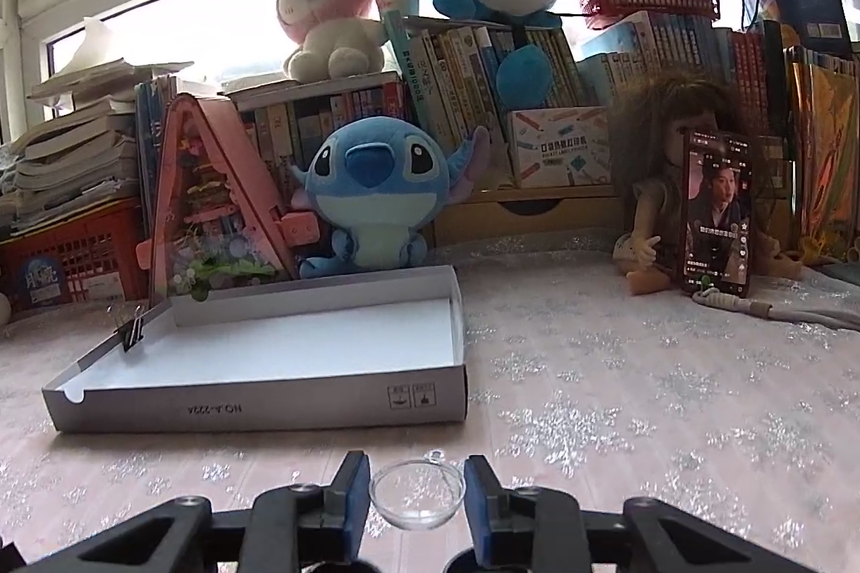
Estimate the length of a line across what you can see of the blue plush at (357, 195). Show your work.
True span: about 20.2 cm
Edges: (293, 202), (471, 185)
Span in pixels = sqrt((471 - 293)^2 + (202 - 185)^2) = 179 px
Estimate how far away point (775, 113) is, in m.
0.546
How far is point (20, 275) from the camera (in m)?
0.632
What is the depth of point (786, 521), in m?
0.183
